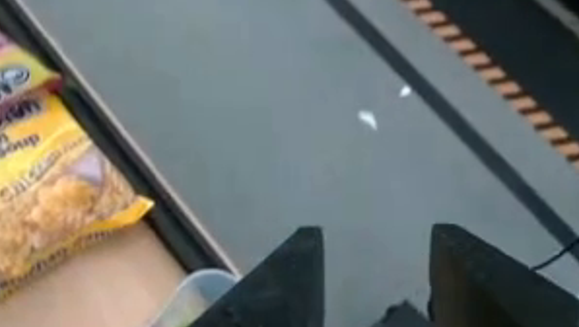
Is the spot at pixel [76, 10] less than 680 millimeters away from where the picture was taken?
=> no
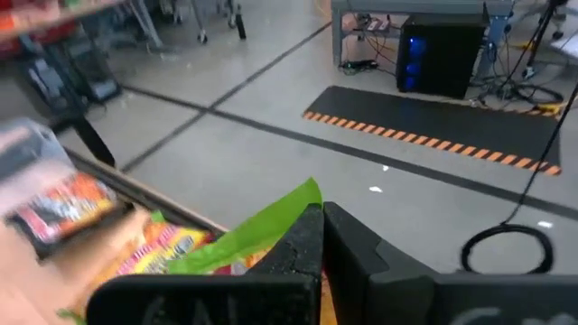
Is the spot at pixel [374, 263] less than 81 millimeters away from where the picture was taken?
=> yes
